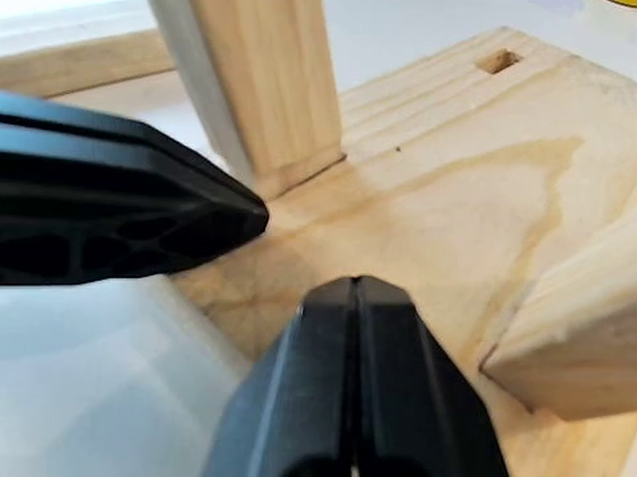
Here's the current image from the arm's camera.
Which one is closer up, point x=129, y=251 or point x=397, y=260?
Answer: point x=129, y=251
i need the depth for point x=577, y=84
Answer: around 19.1 cm
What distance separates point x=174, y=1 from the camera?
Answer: around 10.3 cm
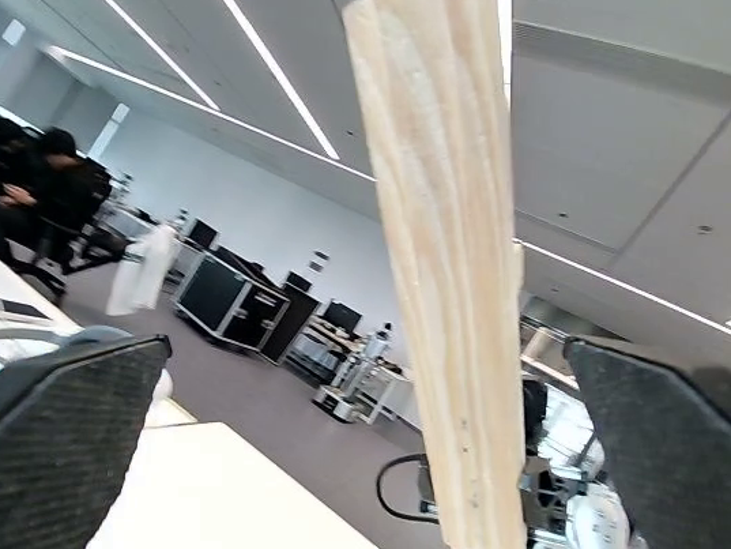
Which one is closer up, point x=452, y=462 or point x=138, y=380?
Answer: point x=138, y=380
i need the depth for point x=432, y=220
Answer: around 12.7 cm
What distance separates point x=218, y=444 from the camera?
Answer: around 71.4 cm
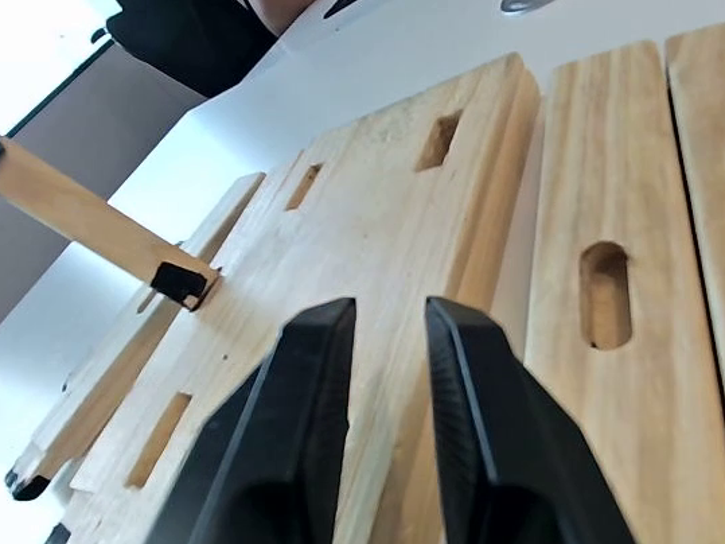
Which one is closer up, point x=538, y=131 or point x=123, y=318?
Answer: point x=538, y=131
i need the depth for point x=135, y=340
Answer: around 24.7 cm
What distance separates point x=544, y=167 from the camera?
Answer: around 13.0 cm
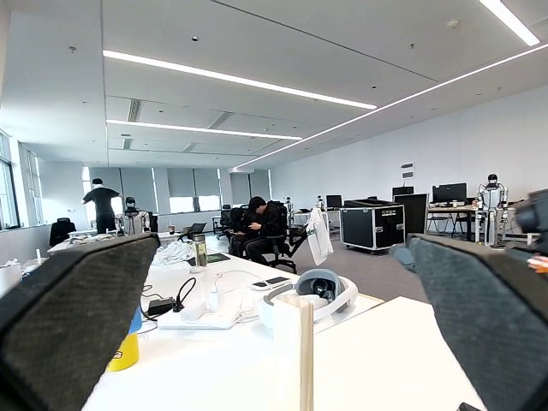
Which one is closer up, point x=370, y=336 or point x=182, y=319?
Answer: point x=370, y=336
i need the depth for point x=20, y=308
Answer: around 4.5 cm
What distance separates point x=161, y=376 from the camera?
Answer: around 51.9 cm
